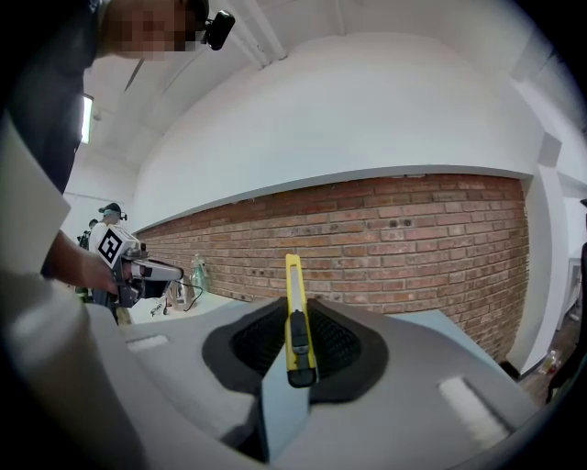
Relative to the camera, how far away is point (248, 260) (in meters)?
0.833

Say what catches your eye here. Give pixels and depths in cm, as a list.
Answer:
- brick wall (385, 239): 57.4 cm
- utility knife (295, 316): 10.0 cm

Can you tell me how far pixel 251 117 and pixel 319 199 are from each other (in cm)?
71.1

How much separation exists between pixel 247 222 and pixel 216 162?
470 mm

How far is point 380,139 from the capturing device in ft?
1.524

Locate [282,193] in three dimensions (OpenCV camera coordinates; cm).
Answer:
(-7.3, -24.2, 76.7)

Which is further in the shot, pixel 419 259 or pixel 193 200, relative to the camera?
pixel 193 200

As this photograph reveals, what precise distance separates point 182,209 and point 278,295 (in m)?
1.007

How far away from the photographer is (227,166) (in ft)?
2.514

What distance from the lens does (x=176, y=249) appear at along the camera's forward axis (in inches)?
47.25

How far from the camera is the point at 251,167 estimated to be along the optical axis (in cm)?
68.8

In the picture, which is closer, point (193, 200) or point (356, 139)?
point (356, 139)

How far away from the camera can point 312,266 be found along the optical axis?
2.264ft

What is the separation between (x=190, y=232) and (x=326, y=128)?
131.3 centimetres

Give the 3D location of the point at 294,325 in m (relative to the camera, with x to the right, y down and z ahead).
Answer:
(-0.001, 0.068, 0.096)

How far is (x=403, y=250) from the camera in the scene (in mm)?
542

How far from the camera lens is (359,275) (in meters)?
0.607

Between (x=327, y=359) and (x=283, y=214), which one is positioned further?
(x=283, y=214)
